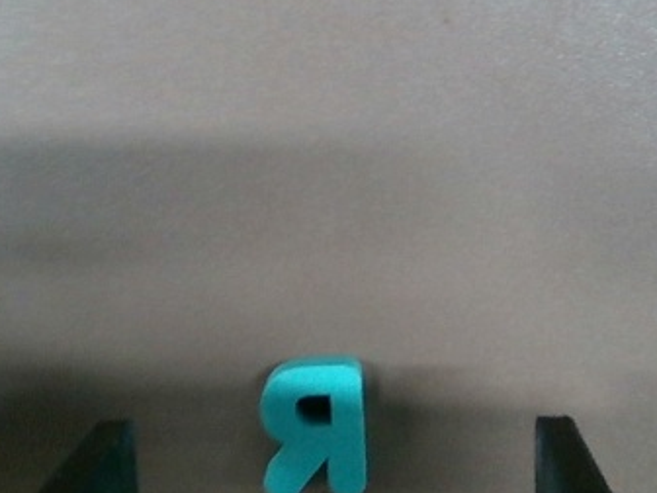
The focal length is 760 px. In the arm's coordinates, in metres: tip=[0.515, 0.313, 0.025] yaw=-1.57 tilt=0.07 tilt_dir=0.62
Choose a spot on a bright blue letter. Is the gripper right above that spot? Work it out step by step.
Bright blue letter: pixel (313, 396)
Spot straight below the gripper: (344, 399)
Gap right in the image: about -0.008 m
Gap up in the image: about -0.001 m
Image right, in the arm's axes = (cos(yaw), sin(yaw)) = (cos(-1.57), sin(-1.57)) = (0.001, -1.000)
Image up, in the arm's axes = (-sin(yaw), cos(yaw)) = (1.000, 0.001)
Move = gap right * image right + gap up * image up = -0.008 * (0.001, -1.000) + (-0.001) * (1.000, 0.001) = (-0.001, 0.008) m
Target = tip + move = (0.515, 0.313) + (-0.001, 0.008) = (0.514, 0.321) m
Distance to move = sqrt((-0.001)^2 + 0.008^2) = 0.008 m
Lined up (within 0.02 m)? 0.008 < 0.02, so yes
